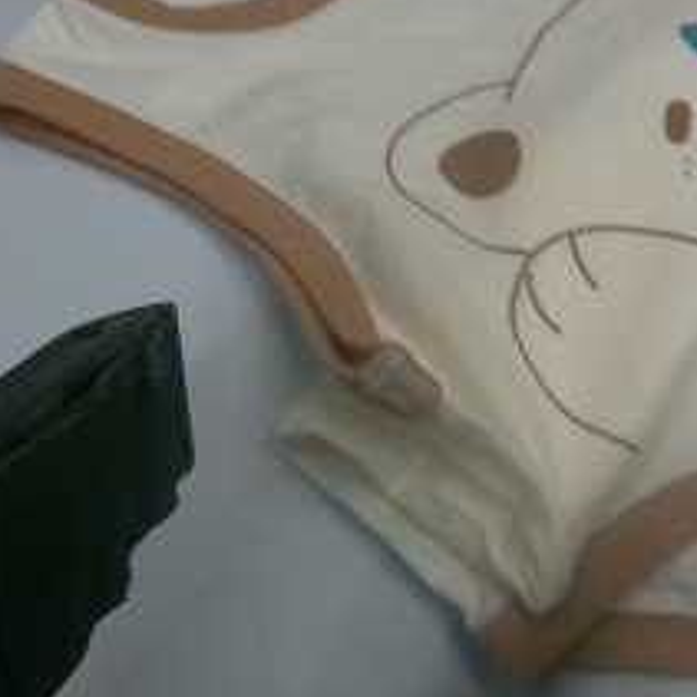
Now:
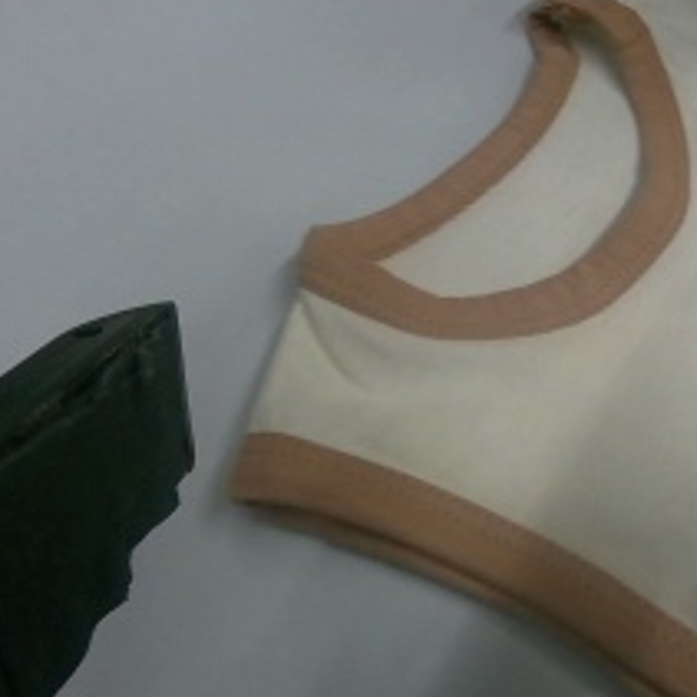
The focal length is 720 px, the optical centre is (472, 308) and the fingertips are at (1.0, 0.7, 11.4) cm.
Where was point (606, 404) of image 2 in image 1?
[276, 76]
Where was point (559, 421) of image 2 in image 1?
[236, 84]
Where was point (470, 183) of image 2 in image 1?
out of view
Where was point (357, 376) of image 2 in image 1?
[83, 42]
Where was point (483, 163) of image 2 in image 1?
out of view
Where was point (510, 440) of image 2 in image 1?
[193, 92]
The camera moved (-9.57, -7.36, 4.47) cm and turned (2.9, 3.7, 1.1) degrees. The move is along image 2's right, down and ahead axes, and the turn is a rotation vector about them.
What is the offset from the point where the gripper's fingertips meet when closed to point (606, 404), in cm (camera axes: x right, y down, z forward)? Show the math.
Match in image 1: (276, 76)
Lens distortion: small
Without the rotation = (276, 76) rotated by (-2.9, -3.7, -1.1) degrees = (224, 116)
Parallax in x = 224 - 606 = -382 px
Pixels from centre = 224 - 472 = -248 px
Depth = (focal length * move right - pixels from centre * move ahead) / parallax = (720 * (-9.57) - (-248) * 4.47) / (-382) = (-6890.4 - (-1108.56)) / (-382) = -5781.84 / (-382) = 15.1 cm
Right of the camera = (x - centre x) * depth / focal length = (606 - 472) * 15.1 / 720 = 2.8 cm
Down from the camera = (y - centre y) * depth / focal length = (404 - 308) * 15.1 / 720 = 2.0 cm
Offset = (right, down, depth) - fingertips = (2.8, 2.0, 15.1) - (1.0, 0.7, 11.4) = (1.8, 1.3, 3.7) cm
Would the fingertips close on that exact spot? no
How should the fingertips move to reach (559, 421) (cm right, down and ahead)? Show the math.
Match in image 1: (236, 84)
Lens distortion: small
Without the rotation = (236, 84) rotated by (-2.9, -3.7, -1.1) degrees = (183, 124)
Parallax in x = 183 - 559 = -376 px
Pixels from centre = 183 - 472 = -289 px
Depth = (focal length * move right - pixels from centre * move ahead) / parallax = (720 * (-9.57) - (-289) * 4.47) / (-376) = (-6890.4 - (-1291.83)) / (-376) = -5598.57 / (-376) = 14.9 cm
Right of the camera = (x - centre x) * depth / focal length = (559 - 472) * 14.9 / 720 = 1.8 cm
Down from the camera = (y - centre y) * depth / focal length = (421 - 308) * 14.9 / 720 = 2.3 cm
Offset = (right, down, depth) - fingertips = (1.8, 2.3, 14.9) - (1.0, 0.7, 11.4) = (0.8, 1.6, 3.5) cm
Would the fingertips close on that exact spot? no
